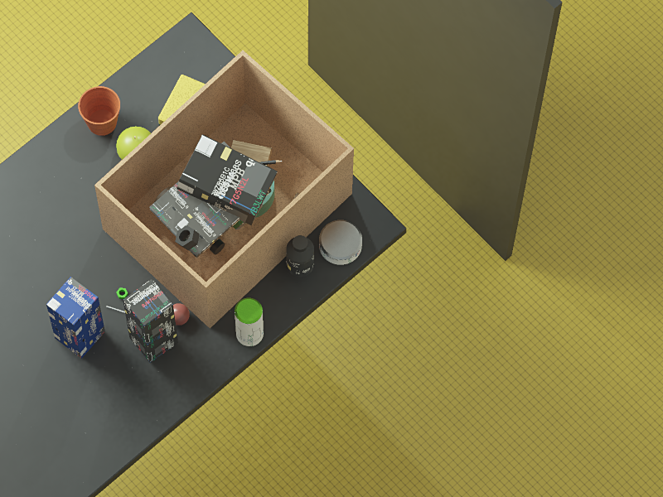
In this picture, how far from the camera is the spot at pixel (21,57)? Its depth is about 6.11 meters.
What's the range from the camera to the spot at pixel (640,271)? The camera is 5.92 meters from the spot at pixel (640,271).
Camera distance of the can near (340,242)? It's roughly 5.12 meters from the lens.
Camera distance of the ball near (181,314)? Around 5.06 meters.
